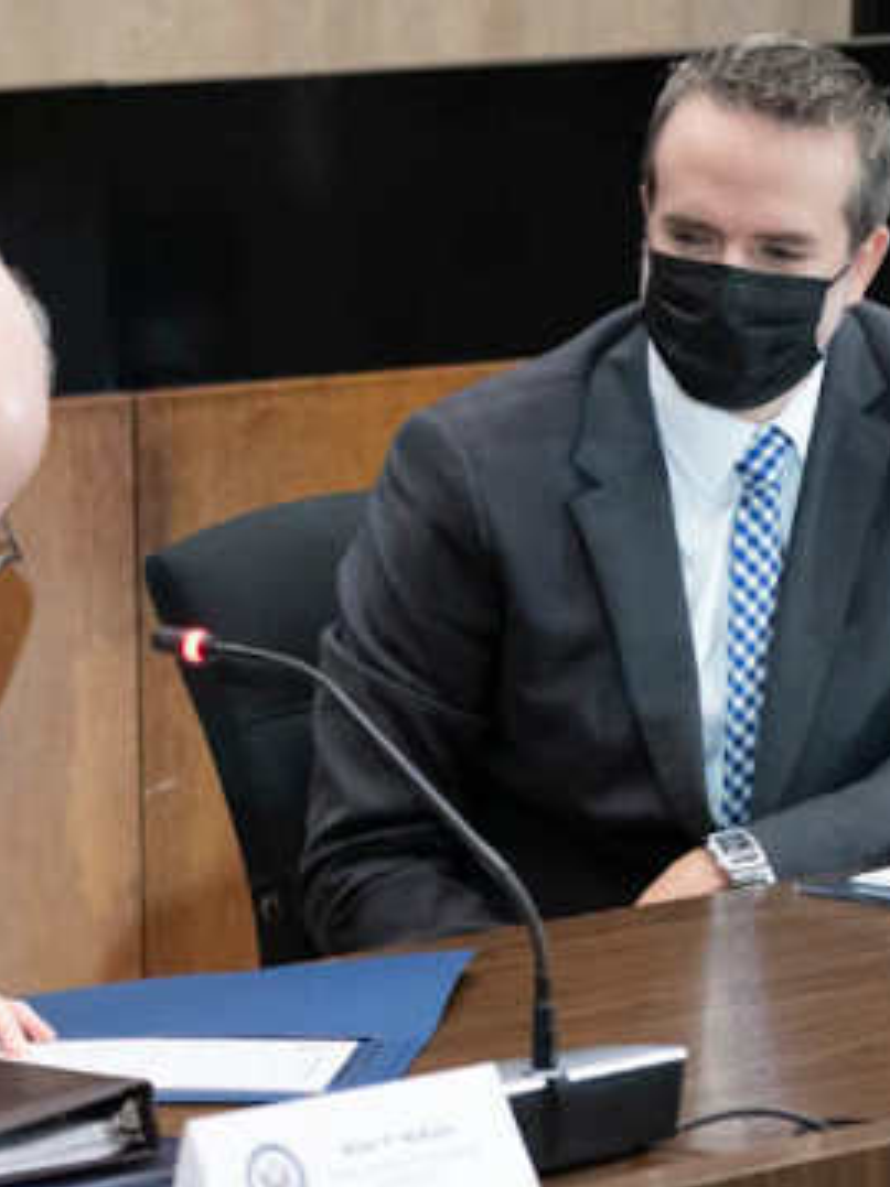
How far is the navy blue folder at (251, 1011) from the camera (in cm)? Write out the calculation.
Edge pixels: (37, 1052), (446, 1011)
True span parallel to the image plane ≈ 24.2 cm
Apparent span = √((446 − 37)² + (1052 − 1011)²) = 411 px
Focal length ≈ 5360 px
Distance = focal length × true span ÷ apparent span = 5360 × 24.2 ÷ 411 = 315.6 cm
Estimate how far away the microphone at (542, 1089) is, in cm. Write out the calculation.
Edge pixels: (251, 644), (628, 1159)
True span parallel to the image plane ≈ 33.9 cm
Apparent span = √((628 − 251)² + (1159 − 644)²) = 638 px
Distance = focal length × true span ÷ apparent span = 5360 × 33.9 ÷ 638 = 284.8 cm
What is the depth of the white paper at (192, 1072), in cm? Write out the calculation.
Edge pixels: (23, 1057), (354, 1057)
True span parallel to the image plane ≈ 18.7 cm
Apparent span = 354 − 23 = 331 px
Distance = focal length × true span ÷ apparent span = 5360 × 18.7 ÷ 331 = 302.8 cm
